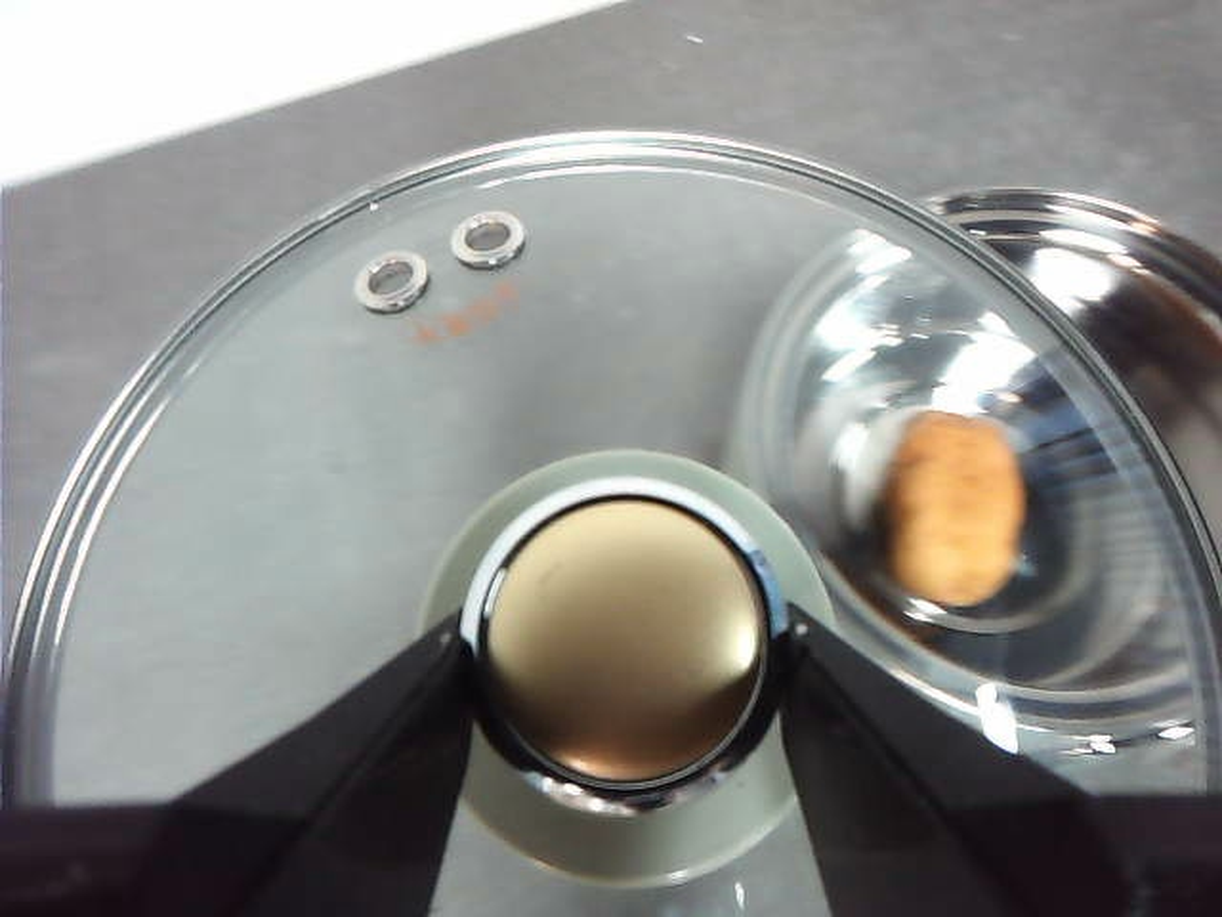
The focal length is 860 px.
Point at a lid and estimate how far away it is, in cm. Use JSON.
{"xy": [516, 306], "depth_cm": 49.1}
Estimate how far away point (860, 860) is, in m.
0.095
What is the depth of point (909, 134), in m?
0.584
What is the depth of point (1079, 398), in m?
0.178
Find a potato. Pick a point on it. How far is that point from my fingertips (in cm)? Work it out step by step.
Where the fingertips would meet: at (624, 634), depth ~ 13.3 cm
Potato: at (957, 495), depth ~ 38.5 cm
Forward = object depth - fingertip depth = 38.5 - 13.3 = 25.2 cm
Right of the fingertips ~ 14.7 cm
Down from the fingertips ~ -1.1 cm
Distance = sqrt(forward**2 + right**2 + down**2) = sqrt(25.2**2 + 14.7**2 + (-1.1)**2) = 29.2 cm
